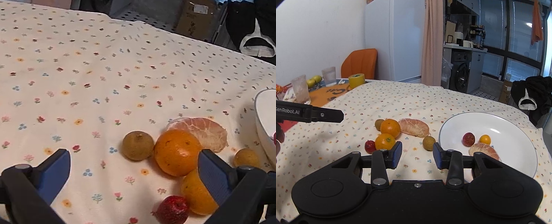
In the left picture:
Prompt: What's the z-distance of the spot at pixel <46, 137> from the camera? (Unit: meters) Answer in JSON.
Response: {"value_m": 0.227}

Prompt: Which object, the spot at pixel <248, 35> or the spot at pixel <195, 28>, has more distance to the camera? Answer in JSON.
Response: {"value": "spot at pixel <195, 28>"}

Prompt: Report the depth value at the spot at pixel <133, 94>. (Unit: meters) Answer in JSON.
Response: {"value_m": 0.317}

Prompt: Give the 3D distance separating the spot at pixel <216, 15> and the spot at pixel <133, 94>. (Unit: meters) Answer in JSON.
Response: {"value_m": 2.274}

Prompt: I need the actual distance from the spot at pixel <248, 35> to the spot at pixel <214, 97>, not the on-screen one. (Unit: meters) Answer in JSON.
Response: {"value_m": 0.918}

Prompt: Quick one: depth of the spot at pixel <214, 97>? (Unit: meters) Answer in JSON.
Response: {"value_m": 0.370}

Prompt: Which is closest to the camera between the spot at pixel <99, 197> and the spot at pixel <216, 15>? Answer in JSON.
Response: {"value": "spot at pixel <99, 197>"}

